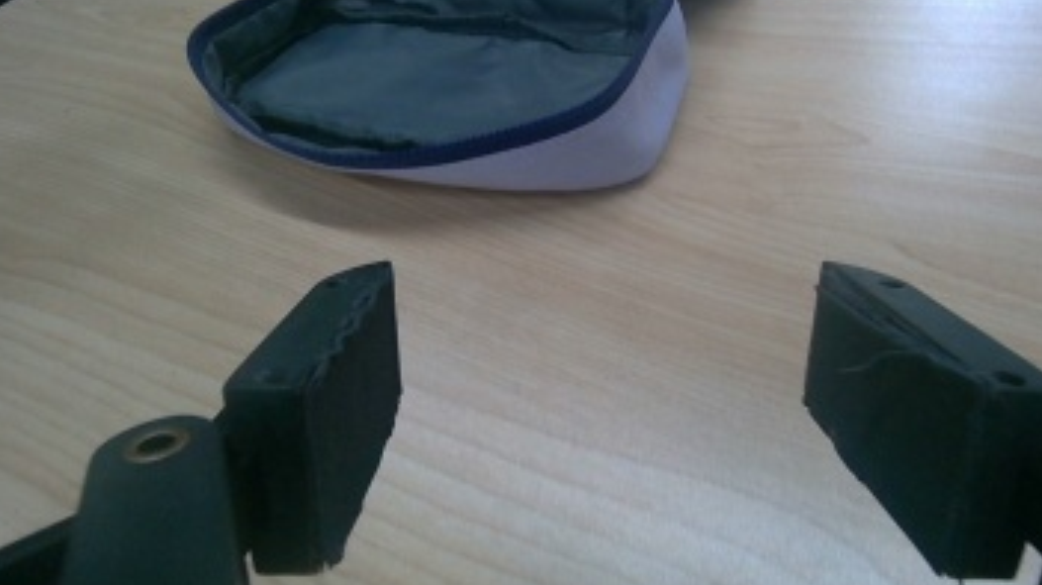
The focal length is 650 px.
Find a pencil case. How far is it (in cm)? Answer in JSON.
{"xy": [467, 57], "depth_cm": 30.7}
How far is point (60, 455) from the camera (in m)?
0.213
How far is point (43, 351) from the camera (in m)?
0.243
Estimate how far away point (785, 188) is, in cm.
23.6
